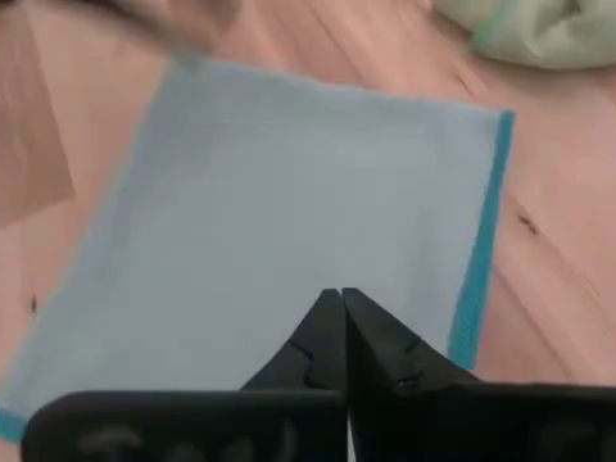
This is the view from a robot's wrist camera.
Find: distance between gripper tips and the light blue towel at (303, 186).
0.103 metres in a straight line.
Operator check: the stitched teal hem at (463, 340) left or right of TCP?
The answer is right.
What's the depth of the pale green cloth at (552, 34) in this frame?
0.193 metres or so.
